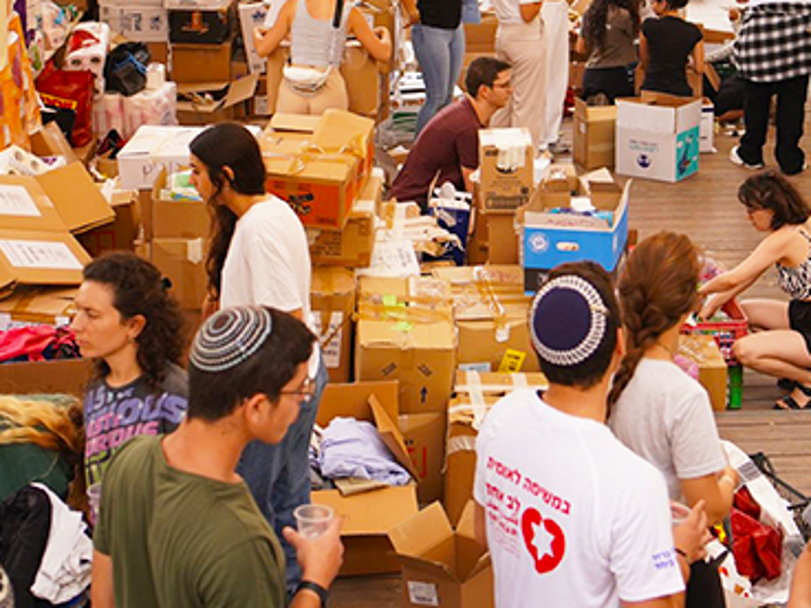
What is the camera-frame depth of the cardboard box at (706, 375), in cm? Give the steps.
Edge pixels: (678, 337), (727, 406)
Real size parallel to the image plane: about 35.9 cm
Apparent size = sqrt((727 - 678)^2 + (406 - 337)^2) = 85 px
Focal length: about 1500 px
Distance from the camera = focal length * real size / apparent size = 1500 * 35.9 / 85 = 633.5 cm
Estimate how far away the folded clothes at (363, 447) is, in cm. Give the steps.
Edge pixels: (317, 465), (408, 471)
Real size parallel to the image plane: about 32.3 cm
Apparent size = sqrt((408 - 317)^2 + (471 - 465)^2) = 91 px
Distance from the camera = focal length * real size / apparent size = 1500 * 32.3 / 91 = 532.4 cm
